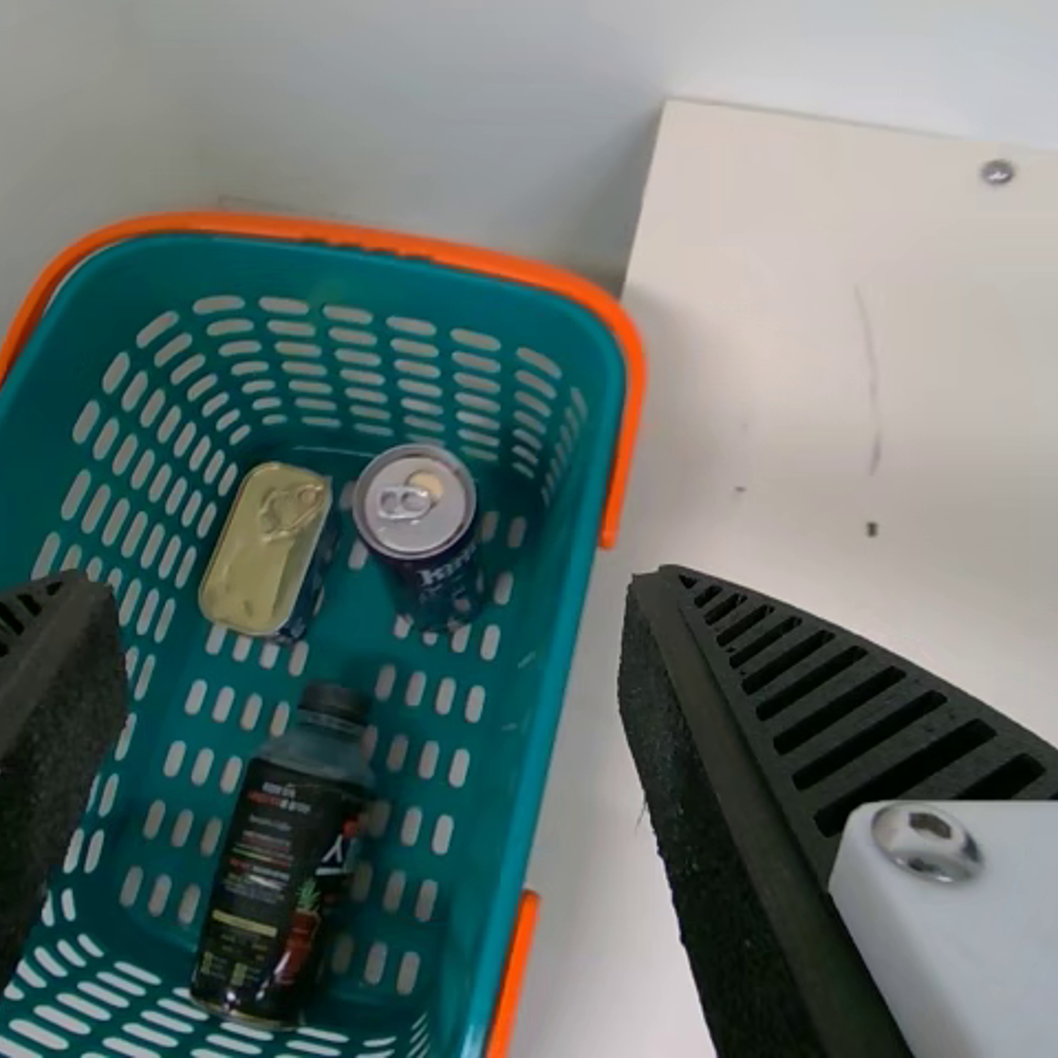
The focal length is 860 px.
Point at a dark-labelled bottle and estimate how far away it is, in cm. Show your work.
Location: (294, 827)
Opposite edges: (228, 835), (353, 870)
Size in the image = √((353 − 228)² + (870 − 835)²) = 130 px
Real size ≈ 6.5 cm
Distance = focal length × real size ÷ size in the image = 860 × 6.5 ÷ 130 = 43.0 cm
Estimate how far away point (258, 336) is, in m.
0.475
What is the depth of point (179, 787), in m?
0.503
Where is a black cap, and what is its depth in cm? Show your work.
Location: (329, 699)
Opposite edges: (304, 693), (368, 709)
Size in the image = √((368 − 304)² + (709 − 693)²) = 66 px
Real size ≈ 3.5 cm
Distance = focal length × real size ÷ size in the image = 860 × 3.5 ÷ 66 = 45.6 cm
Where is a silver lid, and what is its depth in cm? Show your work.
Location: (413, 505)
Opposite edges: (355, 501), (474, 501)
Size in the image = 474 − 355 = 119 px
Real size ≈ 5.4 cm
Distance = focal length × real size ÷ size in the image = 860 × 5.4 ÷ 119 = 39.0 cm
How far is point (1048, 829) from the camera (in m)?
0.066
